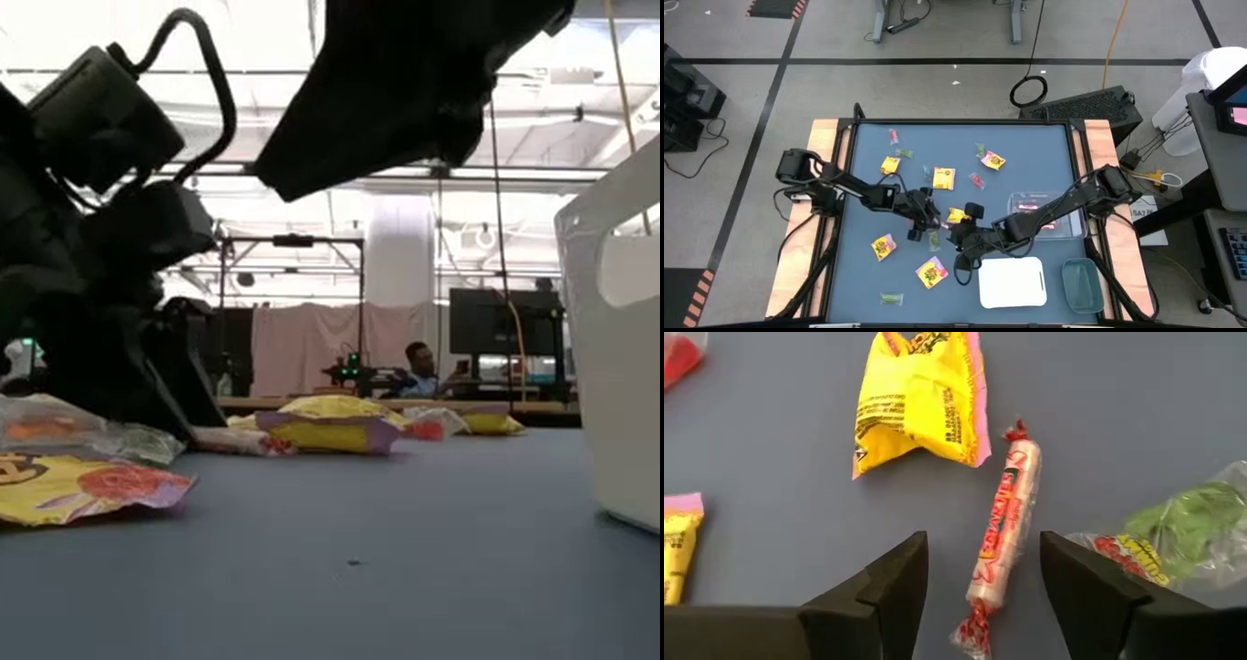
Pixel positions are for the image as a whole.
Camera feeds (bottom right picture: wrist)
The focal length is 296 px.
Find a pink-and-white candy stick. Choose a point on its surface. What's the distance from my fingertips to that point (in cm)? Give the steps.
Where the fingertips would meet: at (985, 550), depth ≈ 11.0 cm
Pink-and-white candy stick: at (1007, 529), depth ≈ 10.4 cm
Ahead = object depth − fingertip depth = 10.4 − 11.0 = -0.6 cm
Right of the fingertips ≈ 0.7 cm
Down from the fingertips ≈ -0.8 cm
Total distance = √(ahead² + right² + down²) = √((-0.6)² + 0.7² + (-0.8)²) = 1.2 cm
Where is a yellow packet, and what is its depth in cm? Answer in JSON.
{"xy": [919, 400], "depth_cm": 11.0}
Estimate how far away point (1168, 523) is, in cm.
10.3
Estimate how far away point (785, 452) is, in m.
0.138
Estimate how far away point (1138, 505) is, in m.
0.112
